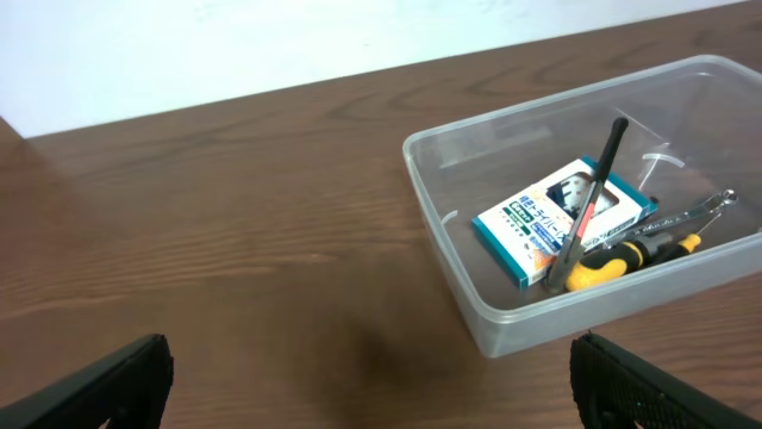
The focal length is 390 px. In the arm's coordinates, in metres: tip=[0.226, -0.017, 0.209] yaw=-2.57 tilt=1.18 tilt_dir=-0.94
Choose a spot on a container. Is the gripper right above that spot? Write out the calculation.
Container: at (688, 101)
Where the gripper would land: below the image
Error right in the image ≈ 0.284 m
Error up in the image ≈ 0.301 m
Image right, in the arm's axes = (cos(yaw), sin(yaw)) = (cos(-2.57), sin(-2.57)) = (-0.841, -0.541)
Image up, in the arm's axes = (-sin(yaw), cos(yaw)) = (0.541, -0.841)
Move = error right × image right + error up × image up = 0.284 × (-0.841, -0.541) + 0.301 × (0.541, -0.841) = (-0.076, -0.407) m
New position = tip + move = (0.226, -0.017) + (-0.076, -0.407) = (0.150, -0.424) m
Length of the move = √((-0.076)² + (-0.407)²) = 0.414 m
Lined up (within 0.02 m)? 0.414 ≥ 0.02, so no
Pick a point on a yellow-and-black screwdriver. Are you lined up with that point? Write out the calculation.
Yellow-and-black screwdriver: at (607, 263)
Where the gripper would land: below the image
Error right in the image ≈ 0.158 m
Error up in the image ≈ 0.140 m
Image right, in the arm's axes = (cos(yaw), sin(yaw)) = (cos(-2.57), sin(-2.57)) = (-0.841, -0.541)
Image up, in the arm's axes = (-sin(yaw), cos(yaw)) = (0.541, -0.841)
Move = error right × image right + error up × image up = 0.158 × (-0.841, -0.541) + 0.140 × (0.541, -0.841) = (-0.057, -0.203) m
New position = tip + move = (0.226, -0.017) + (-0.057, -0.203) = (0.169, -0.220) m
Length of the move = √((-0.057)² + (-0.203)²) = 0.211 m
Lined up (within 0.02 m)? 0.211 ≥ 0.02, so no
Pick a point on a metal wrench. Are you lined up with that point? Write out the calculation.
Metal wrench: at (723, 198)
Where the gripper would land: below the image
Error right in the image ≈ 0.292 m
Error up in the image ≈ 0.214 m
Image right, in the arm's axes = (cos(yaw), sin(yaw)) = (cos(-2.57), sin(-2.57)) = (-0.841, -0.541)
Image up, in the arm's axes = (-sin(yaw), cos(yaw)) = (0.541, -0.841)
Move = error right × image right + error up × image up = 0.292 × (-0.841, -0.541) + 0.214 × (0.541, -0.841) = (-0.130, -0.338) m
New position = tip + move = (0.226, -0.017) + (-0.130, -0.338) = (0.096, -0.355) m
Length of the move = √((-0.130)² + (-0.338)²) = 0.362 m
Lined up (within 0.02 m)? 0.362 ≥ 0.02, so no
